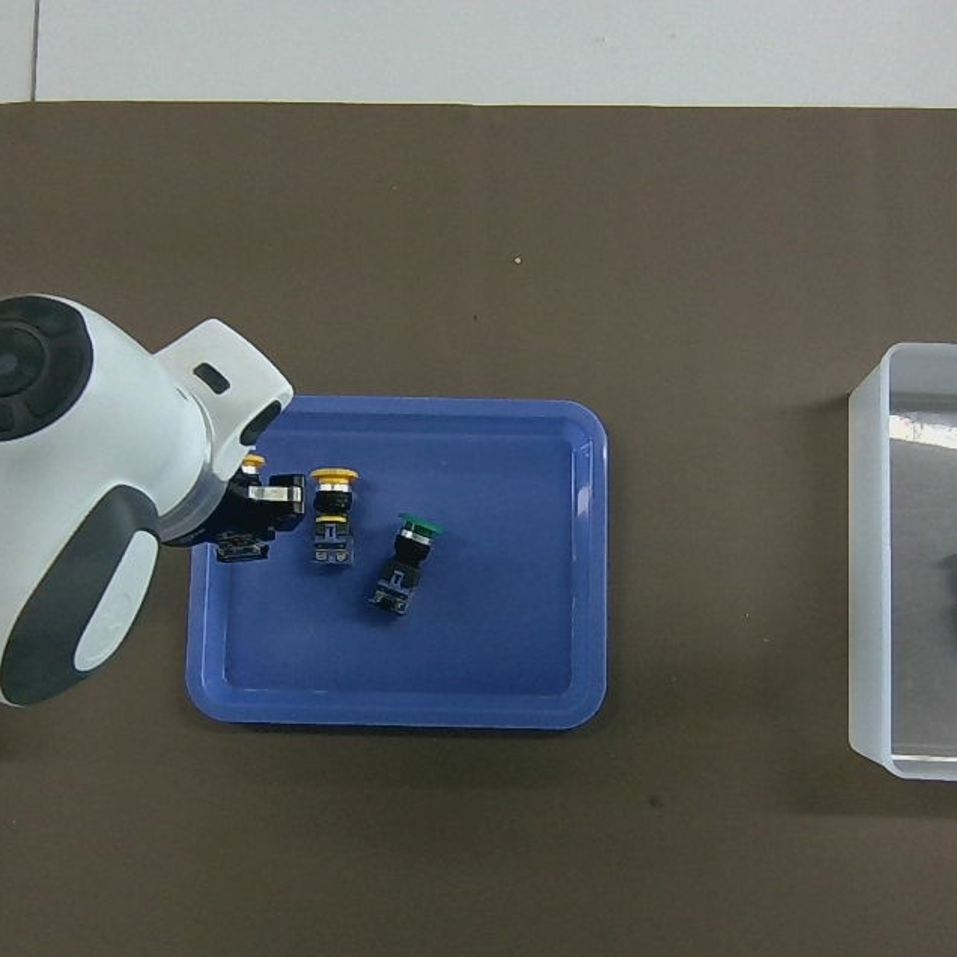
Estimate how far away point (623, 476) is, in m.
0.86
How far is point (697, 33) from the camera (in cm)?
91.2
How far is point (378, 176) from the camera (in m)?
0.89
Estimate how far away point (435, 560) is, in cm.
85.2
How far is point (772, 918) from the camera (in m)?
0.82
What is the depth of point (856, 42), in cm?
91.0
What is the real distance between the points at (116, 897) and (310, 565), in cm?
30.7
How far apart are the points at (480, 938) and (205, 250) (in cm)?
61.6
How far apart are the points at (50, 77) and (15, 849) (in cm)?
65.6
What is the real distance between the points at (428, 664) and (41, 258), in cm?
47.9
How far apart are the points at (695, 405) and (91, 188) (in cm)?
55.1
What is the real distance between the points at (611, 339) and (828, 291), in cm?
19.0
